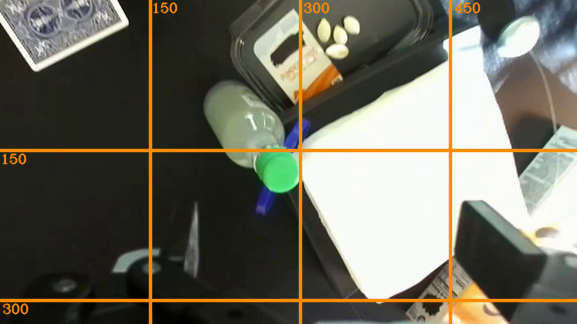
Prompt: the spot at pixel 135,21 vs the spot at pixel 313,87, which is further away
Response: spot at pixel 313,87

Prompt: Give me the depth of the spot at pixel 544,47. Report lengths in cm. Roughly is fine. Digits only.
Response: 52

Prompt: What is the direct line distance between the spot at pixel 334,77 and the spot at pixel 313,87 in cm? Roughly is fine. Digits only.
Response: 2

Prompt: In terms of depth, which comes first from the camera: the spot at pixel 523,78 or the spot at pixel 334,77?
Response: spot at pixel 334,77

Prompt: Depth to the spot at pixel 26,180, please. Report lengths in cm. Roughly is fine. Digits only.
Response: 41

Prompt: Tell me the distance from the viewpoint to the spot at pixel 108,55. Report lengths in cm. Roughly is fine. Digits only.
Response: 40

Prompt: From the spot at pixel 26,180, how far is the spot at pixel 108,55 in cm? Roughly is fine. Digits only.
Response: 14

